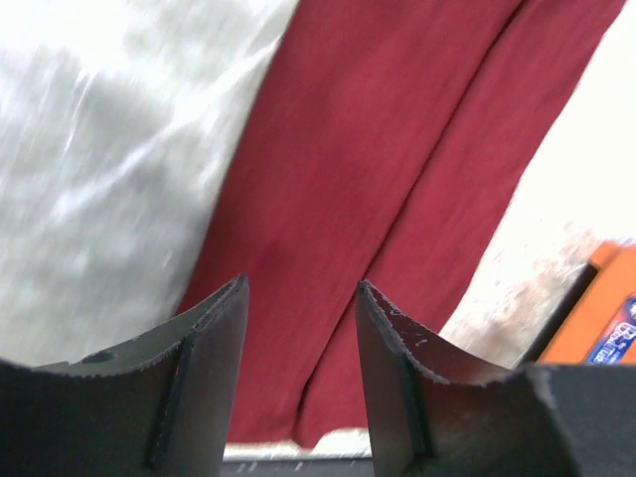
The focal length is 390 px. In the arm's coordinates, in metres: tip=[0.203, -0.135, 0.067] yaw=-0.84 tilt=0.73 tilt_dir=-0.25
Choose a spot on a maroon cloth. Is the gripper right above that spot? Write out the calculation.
Maroon cloth: pixel (402, 114)
Where the gripper would land: (238, 233)
Error right in the picture ≈ 0.100 m
Error up in the picture ≈ 0.046 m
Picture right, in the arm's axes = (cos(yaw), sin(yaw)) = (cos(-0.84), sin(-0.84)) = (0.667, -0.745)
Picture up, in the arm's axes = (-sin(yaw), cos(yaw)) = (0.745, 0.667)
Move = error right × picture right + error up × picture up = 0.100 × (0.667, -0.745) + 0.046 × (0.745, 0.667) = (0.101, -0.044) m
Target = tip + move = (0.203, -0.135) + (0.101, -0.044) = (0.304, -0.179) m
Distance to move = √(0.101² + (-0.044)²) = 0.110 m
Lined up (within 0.02 m)? 0.110 ≥ 0.02, so no
